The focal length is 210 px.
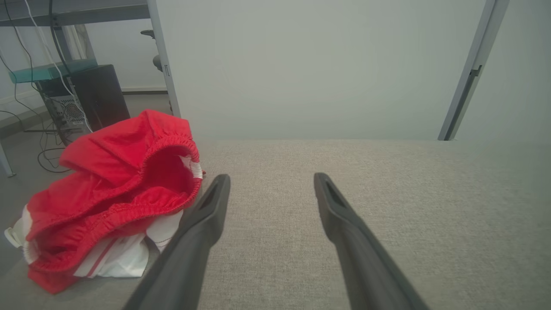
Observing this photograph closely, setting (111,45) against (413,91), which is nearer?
(413,91)

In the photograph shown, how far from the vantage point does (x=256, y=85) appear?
0.69m

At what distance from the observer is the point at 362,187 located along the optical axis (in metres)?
0.31

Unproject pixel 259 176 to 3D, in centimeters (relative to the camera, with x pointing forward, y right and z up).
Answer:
(34.0, -2.7, -1.8)

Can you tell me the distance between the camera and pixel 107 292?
0.637 feet

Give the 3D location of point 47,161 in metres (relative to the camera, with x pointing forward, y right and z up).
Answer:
(1.135, -1.312, 0.026)

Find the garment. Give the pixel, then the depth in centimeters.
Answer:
(116, 202), 20.2 centimeters

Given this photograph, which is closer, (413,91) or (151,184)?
(151,184)

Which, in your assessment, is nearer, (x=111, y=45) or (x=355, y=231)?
(x=355, y=231)

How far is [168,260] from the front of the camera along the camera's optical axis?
0.204 ft

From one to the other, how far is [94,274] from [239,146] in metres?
0.30

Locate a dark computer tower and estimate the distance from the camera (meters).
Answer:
(97, 97), 1.049 meters

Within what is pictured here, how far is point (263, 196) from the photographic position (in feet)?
0.98

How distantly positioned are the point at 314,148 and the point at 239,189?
0.623 feet

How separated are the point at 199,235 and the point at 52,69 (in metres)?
1.26

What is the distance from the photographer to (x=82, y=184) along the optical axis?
0.21 meters

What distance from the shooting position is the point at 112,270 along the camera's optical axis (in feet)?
0.66

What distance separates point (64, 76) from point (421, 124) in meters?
1.46

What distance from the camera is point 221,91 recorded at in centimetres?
70.1
